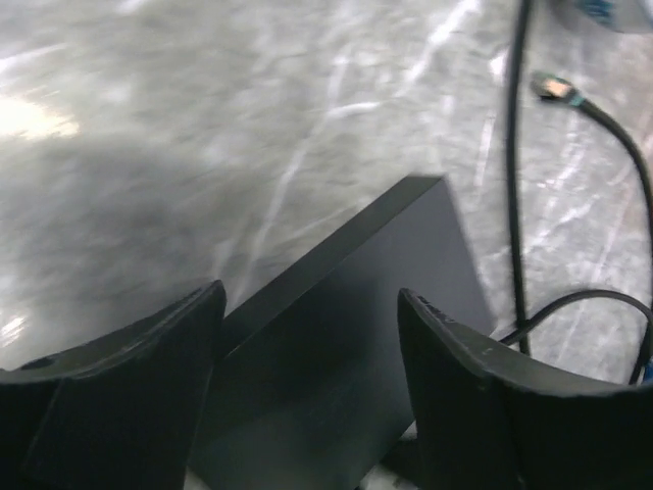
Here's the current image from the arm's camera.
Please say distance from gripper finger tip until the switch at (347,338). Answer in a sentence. That's about 1.2 inches.
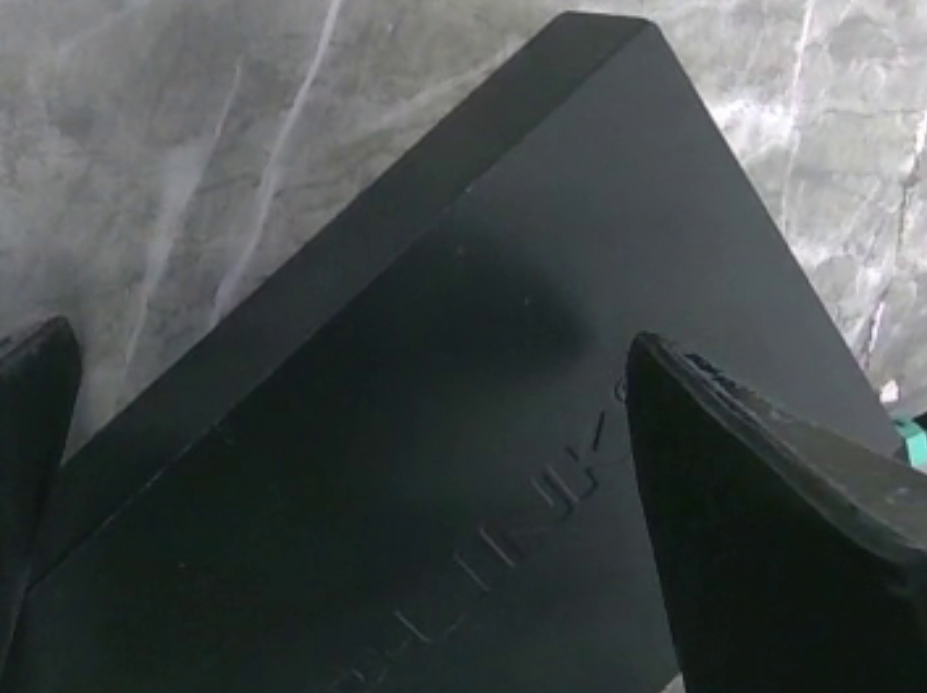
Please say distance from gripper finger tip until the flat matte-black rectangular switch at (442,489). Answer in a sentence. That's about 1.0 inches.
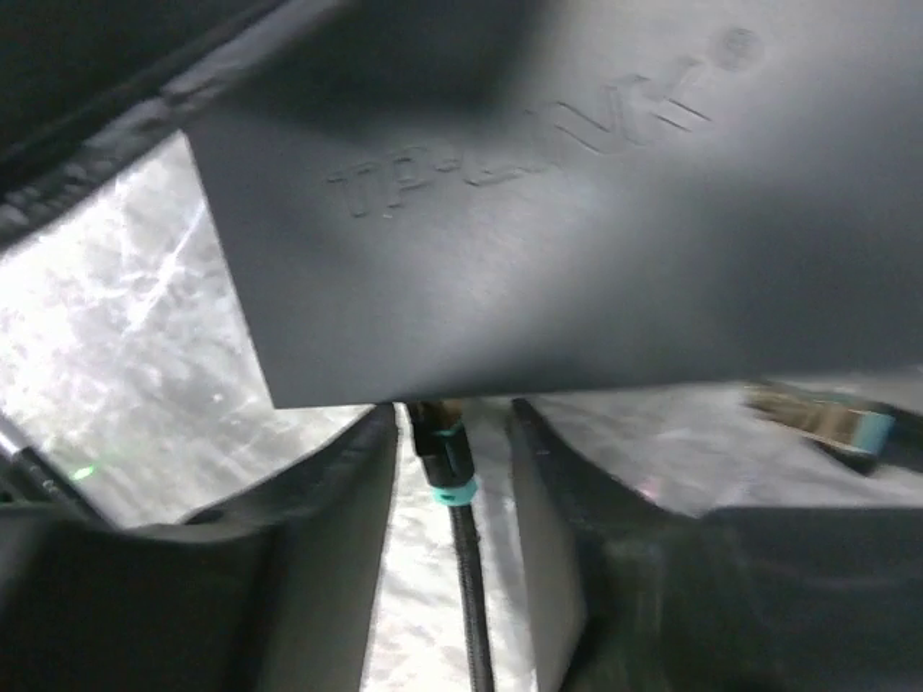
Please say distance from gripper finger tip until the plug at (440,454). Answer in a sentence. That's about 0.4 inches.
